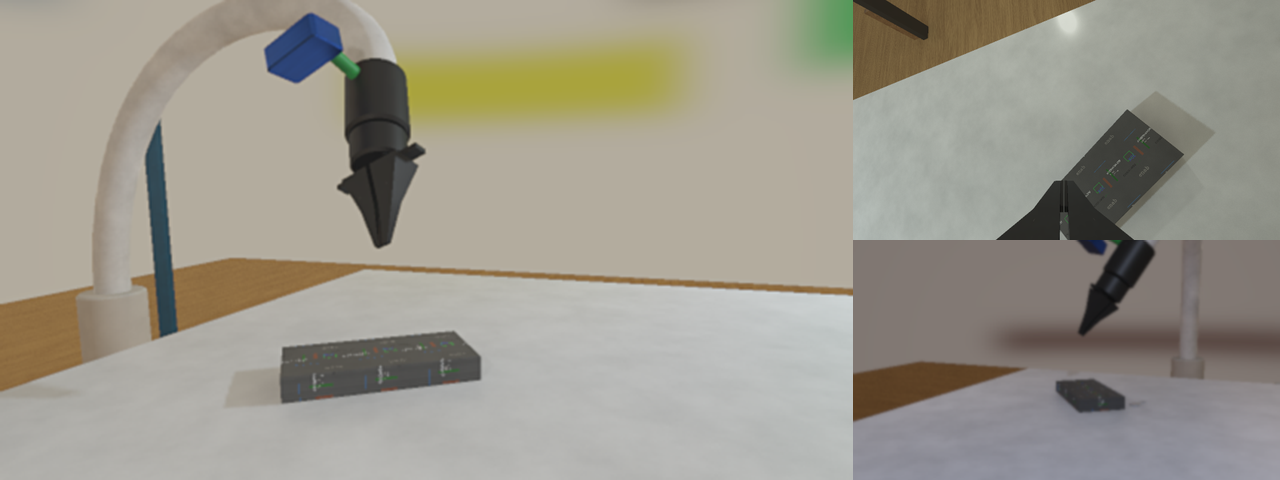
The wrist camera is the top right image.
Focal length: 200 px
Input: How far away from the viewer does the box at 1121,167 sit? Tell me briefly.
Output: About 0.236 m.
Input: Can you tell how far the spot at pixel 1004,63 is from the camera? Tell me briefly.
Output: Depth: 0.364 m.
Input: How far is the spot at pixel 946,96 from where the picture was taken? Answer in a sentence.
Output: I'd say 0.404 m.
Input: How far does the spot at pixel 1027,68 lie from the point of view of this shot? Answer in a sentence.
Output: I'd estimate 0.343 m.
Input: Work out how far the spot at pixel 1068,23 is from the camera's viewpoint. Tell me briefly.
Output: 0.330 m, roughly.
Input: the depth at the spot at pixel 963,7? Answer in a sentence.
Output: I'd say 1.634 m.
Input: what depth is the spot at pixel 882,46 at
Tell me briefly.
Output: Roughly 1.979 m from the viewpoint.
